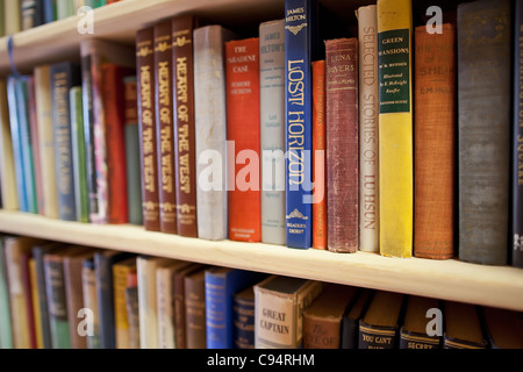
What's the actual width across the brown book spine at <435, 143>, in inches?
1.3
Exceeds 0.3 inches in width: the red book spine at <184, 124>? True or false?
true
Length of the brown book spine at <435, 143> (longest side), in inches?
7.9
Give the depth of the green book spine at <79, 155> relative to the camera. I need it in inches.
20.5
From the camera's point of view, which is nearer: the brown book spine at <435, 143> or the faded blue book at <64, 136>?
brown book spine
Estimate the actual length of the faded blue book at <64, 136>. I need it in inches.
7.9
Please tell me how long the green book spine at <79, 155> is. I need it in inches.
6.6
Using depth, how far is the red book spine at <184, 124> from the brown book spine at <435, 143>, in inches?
9.7
